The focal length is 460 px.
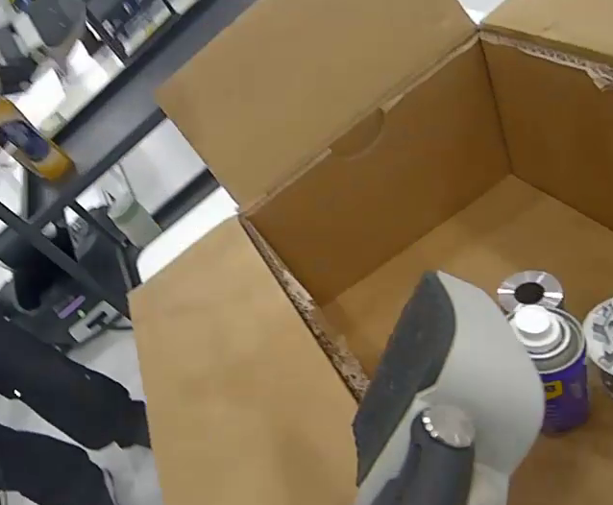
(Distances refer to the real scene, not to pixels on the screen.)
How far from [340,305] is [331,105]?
0.198 meters

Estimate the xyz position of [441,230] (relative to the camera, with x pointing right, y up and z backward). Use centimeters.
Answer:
(12.5, 1.8, -48.6)

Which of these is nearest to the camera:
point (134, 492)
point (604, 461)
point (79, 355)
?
point (604, 461)

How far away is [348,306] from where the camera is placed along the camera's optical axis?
480 mm

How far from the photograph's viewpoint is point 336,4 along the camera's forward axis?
37.4 centimetres

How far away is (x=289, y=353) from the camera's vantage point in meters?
0.278

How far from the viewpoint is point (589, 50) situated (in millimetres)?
321

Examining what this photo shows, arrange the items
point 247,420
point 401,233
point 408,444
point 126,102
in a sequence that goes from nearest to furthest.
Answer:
point 408,444 < point 247,420 < point 401,233 < point 126,102

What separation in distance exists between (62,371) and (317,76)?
842 millimetres

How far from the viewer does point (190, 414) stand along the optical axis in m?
0.276

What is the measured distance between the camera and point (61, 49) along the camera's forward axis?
0.906 feet

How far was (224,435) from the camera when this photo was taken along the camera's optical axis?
0.850 ft

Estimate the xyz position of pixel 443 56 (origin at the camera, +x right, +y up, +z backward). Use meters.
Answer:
(0.105, 0.153, -0.393)

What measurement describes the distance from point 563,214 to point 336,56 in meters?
0.234

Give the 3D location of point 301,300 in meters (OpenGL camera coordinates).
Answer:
(-0.006, -0.034, -0.312)

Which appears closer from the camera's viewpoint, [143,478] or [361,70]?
[361,70]

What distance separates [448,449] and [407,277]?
40.0 centimetres

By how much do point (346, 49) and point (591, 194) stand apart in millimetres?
219

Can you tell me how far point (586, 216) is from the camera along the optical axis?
0.430 m

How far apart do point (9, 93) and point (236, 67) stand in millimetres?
176

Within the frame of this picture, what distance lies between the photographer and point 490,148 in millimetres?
459

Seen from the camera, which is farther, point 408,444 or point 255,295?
point 255,295

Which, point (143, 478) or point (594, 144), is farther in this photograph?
point (143, 478)
